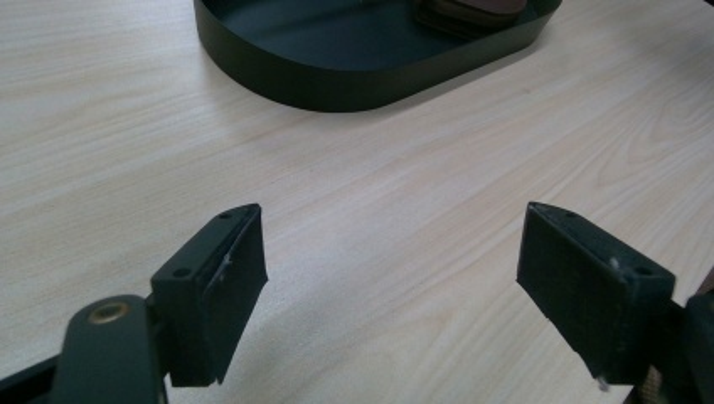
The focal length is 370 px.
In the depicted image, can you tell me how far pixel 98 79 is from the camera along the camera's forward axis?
180 millimetres

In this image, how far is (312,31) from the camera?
235 mm

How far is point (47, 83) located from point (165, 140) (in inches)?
2.49

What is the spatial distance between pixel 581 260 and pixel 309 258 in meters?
0.106

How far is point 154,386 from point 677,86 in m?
0.421

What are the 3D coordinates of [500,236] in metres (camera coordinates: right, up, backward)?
(0.073, -0.017, -0.184)

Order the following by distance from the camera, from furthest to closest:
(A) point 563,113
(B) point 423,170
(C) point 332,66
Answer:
(A) point 563,113 > (C) point 332,66 > (B) point 423,170

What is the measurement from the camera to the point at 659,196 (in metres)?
0.229

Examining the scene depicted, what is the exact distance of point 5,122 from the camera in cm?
15.8

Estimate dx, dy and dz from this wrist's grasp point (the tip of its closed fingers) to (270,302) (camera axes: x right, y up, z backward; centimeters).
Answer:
(-4.4, -3.2, -2.9)

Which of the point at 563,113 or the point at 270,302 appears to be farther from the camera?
the point at 563,113

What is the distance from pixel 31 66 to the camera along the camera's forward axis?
0.575ft

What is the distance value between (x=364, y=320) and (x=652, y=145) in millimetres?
250

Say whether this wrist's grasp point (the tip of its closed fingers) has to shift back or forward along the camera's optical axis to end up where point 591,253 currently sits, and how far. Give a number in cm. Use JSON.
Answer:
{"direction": "back", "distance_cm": 4.1}

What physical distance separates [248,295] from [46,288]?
3.68 inches

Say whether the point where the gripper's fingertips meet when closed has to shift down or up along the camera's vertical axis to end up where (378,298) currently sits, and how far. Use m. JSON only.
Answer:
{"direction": "down", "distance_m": 0.033}

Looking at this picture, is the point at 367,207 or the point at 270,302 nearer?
the point at 270,302

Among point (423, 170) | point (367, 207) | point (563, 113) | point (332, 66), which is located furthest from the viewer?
point (563, 113)

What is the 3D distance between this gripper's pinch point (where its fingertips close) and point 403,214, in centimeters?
6.6

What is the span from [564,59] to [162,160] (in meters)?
0.302

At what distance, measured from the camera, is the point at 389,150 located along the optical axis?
0.654 ft

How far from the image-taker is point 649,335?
6.6 cm

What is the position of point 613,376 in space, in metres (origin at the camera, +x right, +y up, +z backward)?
(0.049, -0.033, -0.069)

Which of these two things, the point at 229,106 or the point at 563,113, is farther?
the point at 563,113

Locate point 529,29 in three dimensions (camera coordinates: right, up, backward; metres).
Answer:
(0.127, 0.128, -0.268)

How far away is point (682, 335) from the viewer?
60 millimetres

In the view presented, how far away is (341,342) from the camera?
0.461 feet
